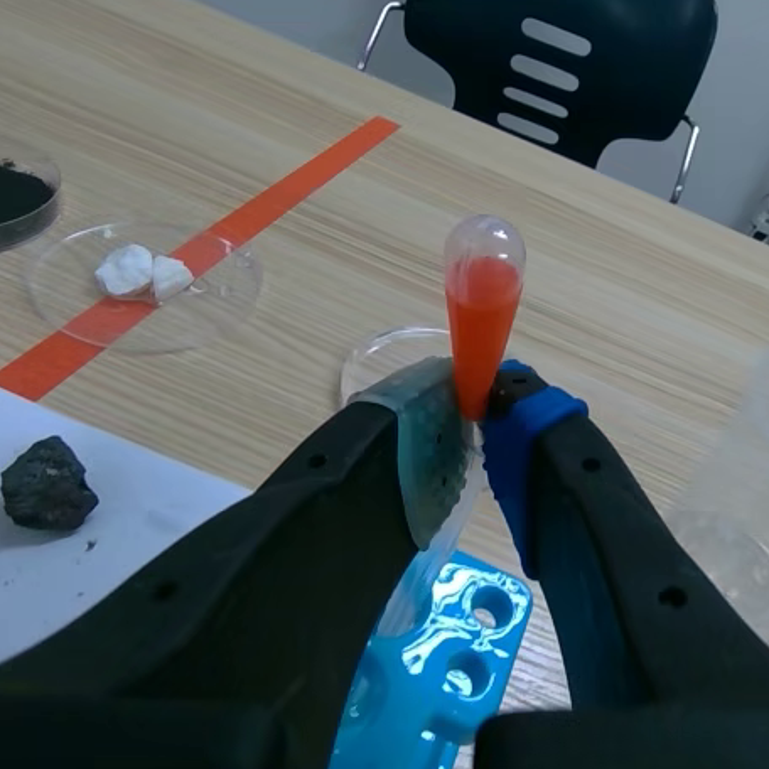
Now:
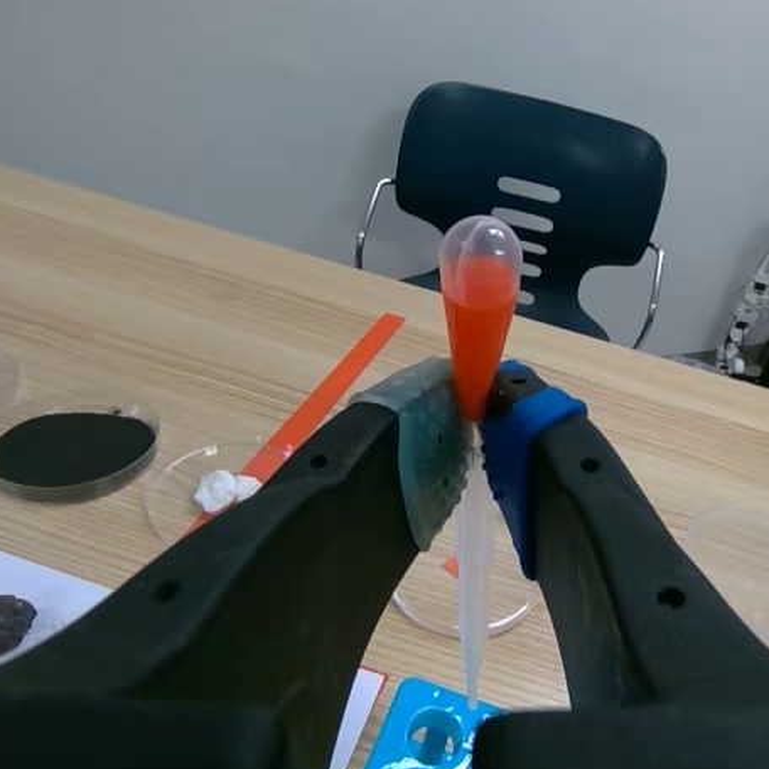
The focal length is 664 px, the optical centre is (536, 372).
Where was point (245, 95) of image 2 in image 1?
out of view
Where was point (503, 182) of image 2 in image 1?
[528, 25]
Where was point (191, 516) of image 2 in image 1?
[88, 298]
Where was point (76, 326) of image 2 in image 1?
out of view
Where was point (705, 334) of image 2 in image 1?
hidden
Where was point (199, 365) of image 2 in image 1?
[132, 132]
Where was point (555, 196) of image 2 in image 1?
[585, 48]
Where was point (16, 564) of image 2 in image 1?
out of view
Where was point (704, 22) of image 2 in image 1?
out of view
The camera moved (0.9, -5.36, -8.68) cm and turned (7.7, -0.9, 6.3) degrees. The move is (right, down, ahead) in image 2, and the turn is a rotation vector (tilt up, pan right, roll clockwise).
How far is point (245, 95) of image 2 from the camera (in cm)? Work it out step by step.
Match in image 1: out of view, so can't triangulate
Estimated depth ≈ 133.6 cm
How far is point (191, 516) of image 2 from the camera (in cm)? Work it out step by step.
Match in image 1: (88, 298)
Lens distortion: small
With the camera's turn undone = (88, 298) rotated by (-7.7, 0.9, -6.3) degrees = (103, 436)
Parallax in x = 103 − 191 = -88 px
Pixels from centre = 103 − 536 = -433 px
Depth = (focal length × move right − pixels from centre × move ahead) ÷ parallax = (664 × 0.9 − (-433) × (-8.68)) ÷ (-88) = (597.6 − 3758.44) ÷ (-88) = -3160.84 ÷ (-88) = 35.9 cm
